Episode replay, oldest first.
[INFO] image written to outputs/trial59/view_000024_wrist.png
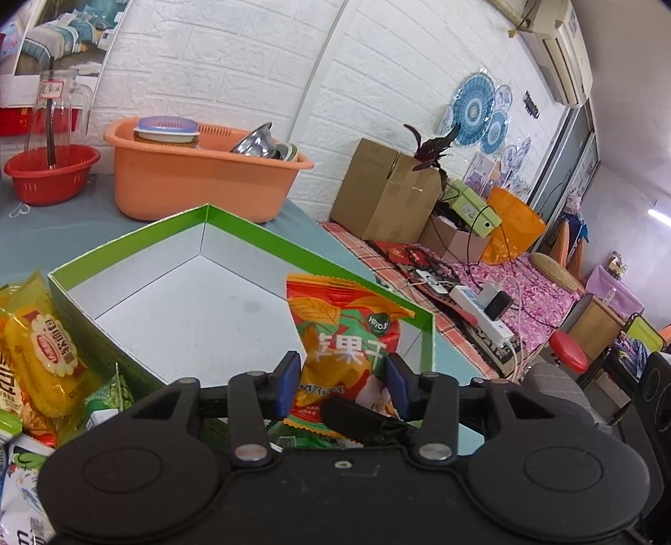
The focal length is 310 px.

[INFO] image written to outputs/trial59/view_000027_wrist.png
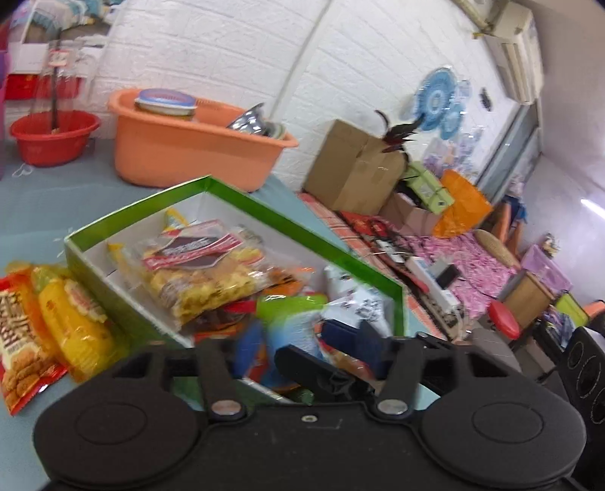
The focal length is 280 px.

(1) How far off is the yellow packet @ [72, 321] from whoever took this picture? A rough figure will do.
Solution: Around 123 millimetres.
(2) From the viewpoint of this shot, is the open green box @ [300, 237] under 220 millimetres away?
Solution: Nope.
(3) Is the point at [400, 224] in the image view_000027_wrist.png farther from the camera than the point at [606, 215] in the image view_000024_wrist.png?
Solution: Nope.
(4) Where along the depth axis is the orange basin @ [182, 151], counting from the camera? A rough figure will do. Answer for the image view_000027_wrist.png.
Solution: Around 342 millimetres.
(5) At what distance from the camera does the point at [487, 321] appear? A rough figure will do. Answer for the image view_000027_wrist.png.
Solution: Around 1473 millimetres.
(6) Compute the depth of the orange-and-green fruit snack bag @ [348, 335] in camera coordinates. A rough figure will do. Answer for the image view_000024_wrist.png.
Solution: Around 144 millimetres.
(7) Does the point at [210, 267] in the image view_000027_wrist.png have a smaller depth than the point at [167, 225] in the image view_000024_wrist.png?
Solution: Yep.
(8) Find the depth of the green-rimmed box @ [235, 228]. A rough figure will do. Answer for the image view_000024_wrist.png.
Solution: Around 323 millimetres.
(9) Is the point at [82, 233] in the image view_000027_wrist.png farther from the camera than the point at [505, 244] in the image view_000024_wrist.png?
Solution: Nope.
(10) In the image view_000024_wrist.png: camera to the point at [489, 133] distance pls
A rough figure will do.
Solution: Around 1095 millimetres.
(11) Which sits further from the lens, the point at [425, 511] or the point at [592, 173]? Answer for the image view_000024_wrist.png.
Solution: The point at [592, 173].
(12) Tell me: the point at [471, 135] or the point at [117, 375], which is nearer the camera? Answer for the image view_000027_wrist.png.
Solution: The point at [117, 375].
